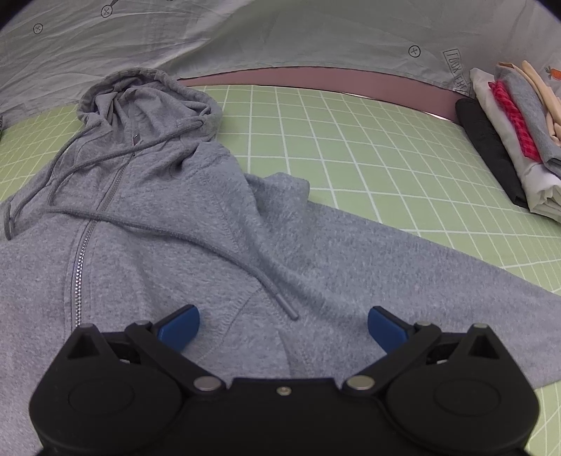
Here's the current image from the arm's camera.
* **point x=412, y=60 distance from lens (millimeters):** 371
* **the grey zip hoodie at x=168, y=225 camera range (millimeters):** 167
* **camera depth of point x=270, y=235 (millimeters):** 174
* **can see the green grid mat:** yes
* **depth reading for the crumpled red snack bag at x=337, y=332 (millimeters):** crumpled red snack bag not visible
